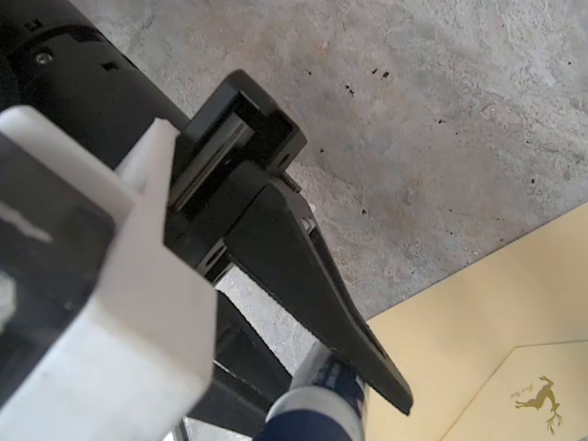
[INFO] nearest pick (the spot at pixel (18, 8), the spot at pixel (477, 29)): the spot at pixel (18, 8)
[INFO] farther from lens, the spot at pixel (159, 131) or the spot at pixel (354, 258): the spot at pixel (354, 258)
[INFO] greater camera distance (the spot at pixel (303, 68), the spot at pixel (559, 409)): the spot at pixel (303, 68)
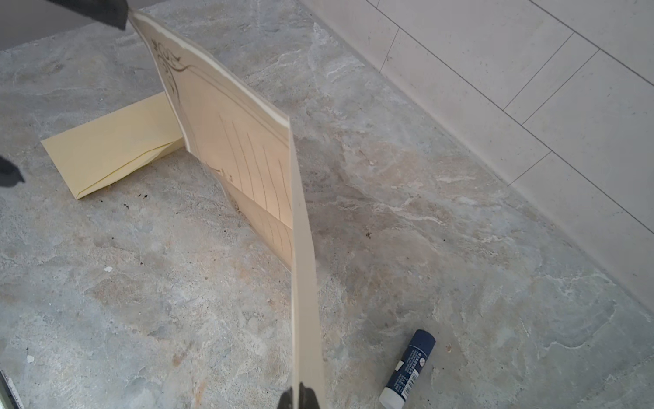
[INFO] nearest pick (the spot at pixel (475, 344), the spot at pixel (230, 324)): the spot at pixel (230, 324)
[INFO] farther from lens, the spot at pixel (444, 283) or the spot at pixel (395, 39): the spot at pixel (395, 39)
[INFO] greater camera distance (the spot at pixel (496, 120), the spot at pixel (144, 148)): the spot at pixel (496, 120)
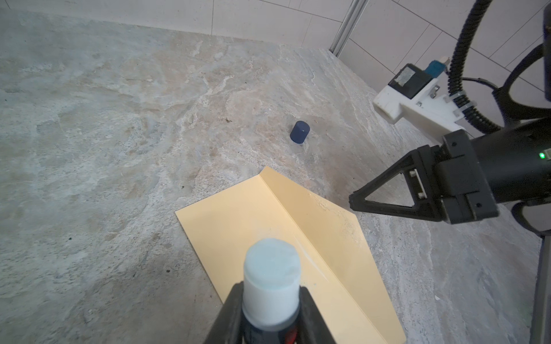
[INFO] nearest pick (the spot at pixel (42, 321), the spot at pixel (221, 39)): the spot at pixel (42, 321)
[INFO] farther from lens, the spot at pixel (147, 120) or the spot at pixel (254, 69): the spot at pixel (254, 69)
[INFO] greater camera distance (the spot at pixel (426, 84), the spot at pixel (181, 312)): the spot at pixel (426, 84)
